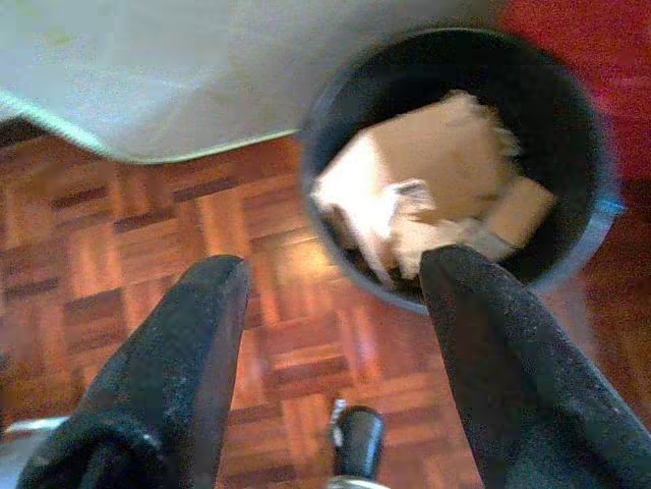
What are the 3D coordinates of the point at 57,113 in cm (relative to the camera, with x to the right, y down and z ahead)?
(-35.4, -16.9, 54.0)

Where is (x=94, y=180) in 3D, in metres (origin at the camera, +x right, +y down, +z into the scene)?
(-0.449, -0.118, 0.794)

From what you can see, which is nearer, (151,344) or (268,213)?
(151,344)

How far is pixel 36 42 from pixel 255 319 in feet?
1.549

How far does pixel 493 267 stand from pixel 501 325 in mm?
18

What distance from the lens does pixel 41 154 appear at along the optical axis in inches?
32.28

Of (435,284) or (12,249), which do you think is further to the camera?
(12,249)

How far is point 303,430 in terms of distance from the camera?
0.666 meters

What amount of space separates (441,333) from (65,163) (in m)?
0.912

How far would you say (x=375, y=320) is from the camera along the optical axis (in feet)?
2.190

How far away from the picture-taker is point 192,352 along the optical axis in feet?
0.205

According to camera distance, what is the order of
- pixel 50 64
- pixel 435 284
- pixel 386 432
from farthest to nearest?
pixel 386 432
pixel 50 64
pixel 435 284

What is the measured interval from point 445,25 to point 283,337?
505 millimetres

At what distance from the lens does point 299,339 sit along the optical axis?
68.3cm

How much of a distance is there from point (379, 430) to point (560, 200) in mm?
421

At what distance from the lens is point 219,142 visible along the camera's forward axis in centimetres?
71.1

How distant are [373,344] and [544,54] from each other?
1.508 ft

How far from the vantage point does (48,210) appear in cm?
80.7

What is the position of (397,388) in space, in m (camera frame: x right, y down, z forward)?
(0.113, 0.232, 0.651)

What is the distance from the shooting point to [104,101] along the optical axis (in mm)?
529

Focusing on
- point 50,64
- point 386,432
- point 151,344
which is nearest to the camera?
point 151,344

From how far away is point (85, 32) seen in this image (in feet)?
1.354

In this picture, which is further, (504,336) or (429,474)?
(429,474)
